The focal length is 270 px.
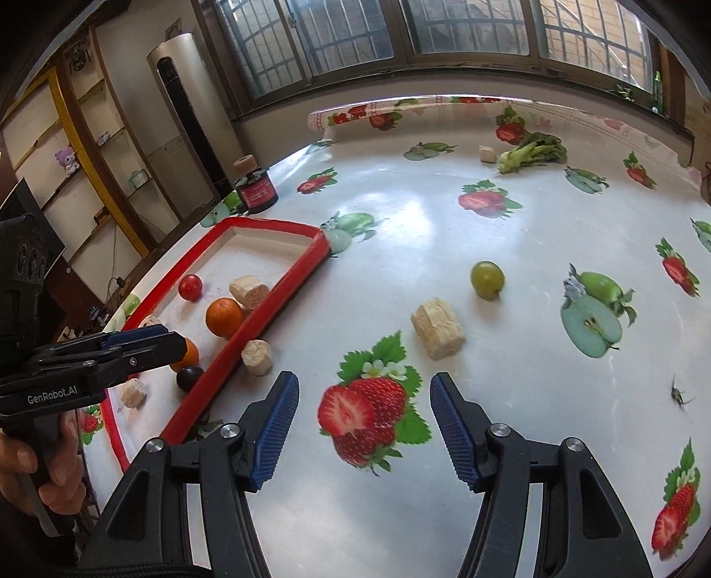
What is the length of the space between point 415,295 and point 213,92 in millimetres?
2085

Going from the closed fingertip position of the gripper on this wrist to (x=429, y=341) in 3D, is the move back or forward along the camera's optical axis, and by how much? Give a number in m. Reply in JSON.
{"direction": "forward", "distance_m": 0.038}

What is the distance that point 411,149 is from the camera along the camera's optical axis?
1.381ft

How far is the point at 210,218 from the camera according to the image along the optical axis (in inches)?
16.02

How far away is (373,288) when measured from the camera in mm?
231

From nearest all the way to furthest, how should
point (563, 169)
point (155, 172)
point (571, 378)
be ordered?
1. point (571, 378)
2. point (563, 169)
3. point (155, 172)

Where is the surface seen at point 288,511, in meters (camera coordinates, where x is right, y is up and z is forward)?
(-0.047, -0.128, 0.130)

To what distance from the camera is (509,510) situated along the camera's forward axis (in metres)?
0.043

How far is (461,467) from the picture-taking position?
0.074 meters

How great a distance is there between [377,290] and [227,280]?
18.4cm

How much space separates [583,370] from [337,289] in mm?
209

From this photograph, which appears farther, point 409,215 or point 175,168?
point 175,168

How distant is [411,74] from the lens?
90.4 cm

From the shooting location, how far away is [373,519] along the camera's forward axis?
0.394 ft

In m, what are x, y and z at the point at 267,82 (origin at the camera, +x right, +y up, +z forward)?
(-0.715, 1.678, 1.447)

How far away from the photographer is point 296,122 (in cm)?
142.8

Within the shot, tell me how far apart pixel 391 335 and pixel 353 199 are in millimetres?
219

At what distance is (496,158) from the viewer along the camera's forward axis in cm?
33.8

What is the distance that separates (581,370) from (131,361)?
0.902 feet

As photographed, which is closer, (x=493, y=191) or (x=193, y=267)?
(x=493, y=191)

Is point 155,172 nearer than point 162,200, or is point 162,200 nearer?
point 155,172

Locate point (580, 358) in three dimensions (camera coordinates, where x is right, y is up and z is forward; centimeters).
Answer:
(15.1, -3.7, 14.3)

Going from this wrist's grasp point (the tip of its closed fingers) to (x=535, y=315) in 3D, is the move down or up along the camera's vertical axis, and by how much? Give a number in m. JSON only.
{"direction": "up", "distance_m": 0.029}

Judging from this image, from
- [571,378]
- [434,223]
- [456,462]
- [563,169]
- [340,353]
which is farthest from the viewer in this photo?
[563,169]

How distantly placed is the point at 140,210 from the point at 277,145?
1.141m

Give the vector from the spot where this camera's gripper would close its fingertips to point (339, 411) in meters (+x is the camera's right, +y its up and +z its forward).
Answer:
(-0.017, -0.033, 0.040)

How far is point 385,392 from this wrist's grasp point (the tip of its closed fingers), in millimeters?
48
